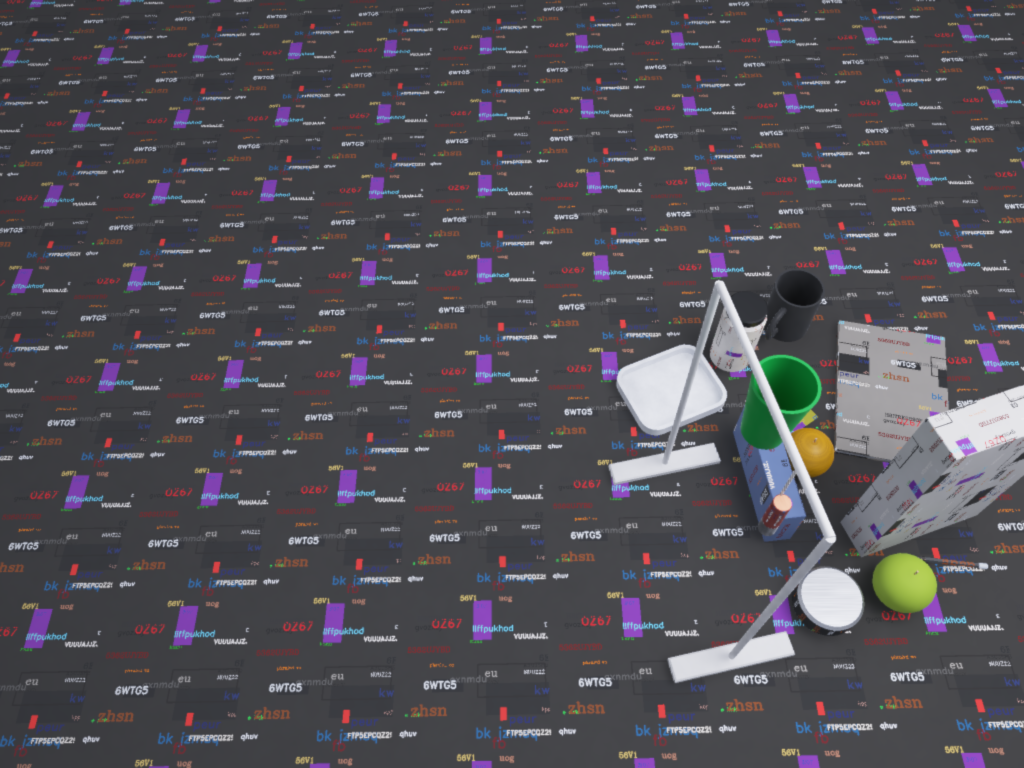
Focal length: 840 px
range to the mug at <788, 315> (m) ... 1.28
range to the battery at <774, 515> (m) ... 0.81
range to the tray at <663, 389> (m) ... 1.29
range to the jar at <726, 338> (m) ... 1.24
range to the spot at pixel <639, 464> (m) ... 1.22
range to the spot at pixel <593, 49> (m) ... 1.72
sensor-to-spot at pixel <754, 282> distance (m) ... 1.40
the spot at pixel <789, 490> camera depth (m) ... 1.11
